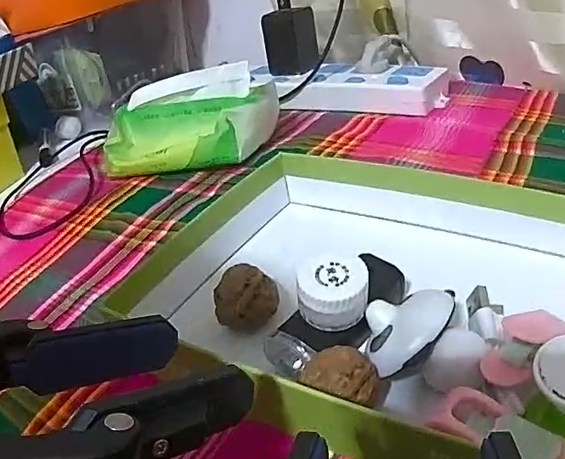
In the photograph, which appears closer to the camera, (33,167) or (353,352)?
(353,352)

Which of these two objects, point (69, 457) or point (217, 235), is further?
point (217, 235)

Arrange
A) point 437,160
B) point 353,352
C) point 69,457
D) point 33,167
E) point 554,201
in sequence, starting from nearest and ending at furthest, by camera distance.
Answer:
point 69,457
point 353,352
point 554,201
point 437,160
point 33,167

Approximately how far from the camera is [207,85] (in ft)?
1.340

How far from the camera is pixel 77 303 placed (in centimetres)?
29.0

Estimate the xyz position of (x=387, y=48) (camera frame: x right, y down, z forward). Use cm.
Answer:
(9.5, -18.1, 48.8)

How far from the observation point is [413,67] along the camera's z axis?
476 mm

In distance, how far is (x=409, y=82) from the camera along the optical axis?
0.438m

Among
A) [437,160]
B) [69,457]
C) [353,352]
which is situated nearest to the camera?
[69,457]

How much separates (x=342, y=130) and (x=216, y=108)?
10.5cm

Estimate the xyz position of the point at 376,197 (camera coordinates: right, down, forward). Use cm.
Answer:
(5.1, -1.8, 28.6)

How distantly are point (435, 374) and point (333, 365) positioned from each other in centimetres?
3.7

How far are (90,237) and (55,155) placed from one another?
221 millimetres

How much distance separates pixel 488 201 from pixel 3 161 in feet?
1.592

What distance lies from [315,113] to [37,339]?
378 mm

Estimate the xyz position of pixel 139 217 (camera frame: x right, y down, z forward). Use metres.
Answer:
(-0.102, -0.011, 0.362)

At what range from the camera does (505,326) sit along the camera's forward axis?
16.3 cm

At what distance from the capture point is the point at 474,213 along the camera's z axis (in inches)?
10.03

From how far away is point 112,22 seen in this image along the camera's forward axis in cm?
55.5

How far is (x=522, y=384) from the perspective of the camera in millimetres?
157

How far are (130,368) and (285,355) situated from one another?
6.3cm

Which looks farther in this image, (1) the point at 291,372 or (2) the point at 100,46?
(2) the point at 100,46

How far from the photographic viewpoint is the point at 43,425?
0.214m
